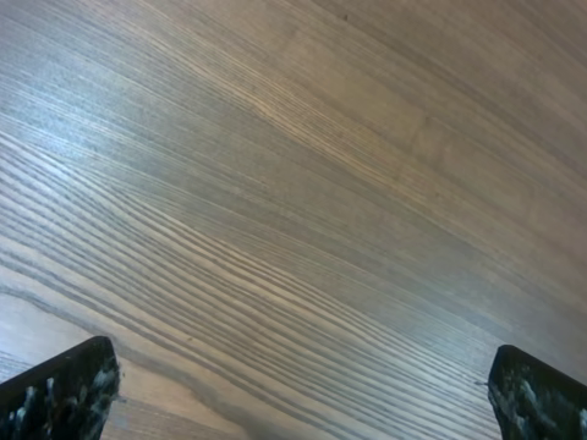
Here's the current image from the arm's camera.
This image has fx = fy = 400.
The nearer to the camera, of the spot at pixel (250, 267) and the spot at pixel (468, 356), is the spot at pixel (250, 267).
From the look of it, the spot at pixel (499, 213) is 44.6 cm from the camera.
From the spot at pixel (48, 158) to the spot at pixel (250, 267) it is 18.9 cm.
